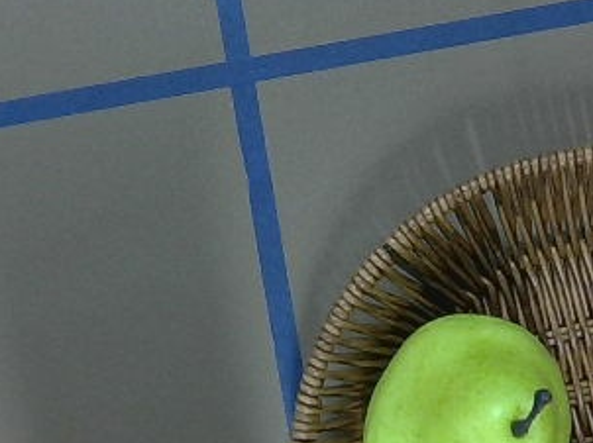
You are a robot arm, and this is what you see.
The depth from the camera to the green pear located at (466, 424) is twenty-seven centimetres.
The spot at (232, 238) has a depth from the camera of thirty-seven centimetres.
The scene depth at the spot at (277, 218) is thirty-seven centimetres.
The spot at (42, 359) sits thirty-eight centimetres from the camera.
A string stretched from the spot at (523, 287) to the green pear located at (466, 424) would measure nine centimetres.
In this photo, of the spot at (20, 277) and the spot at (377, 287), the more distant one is the spot at (20, 277).
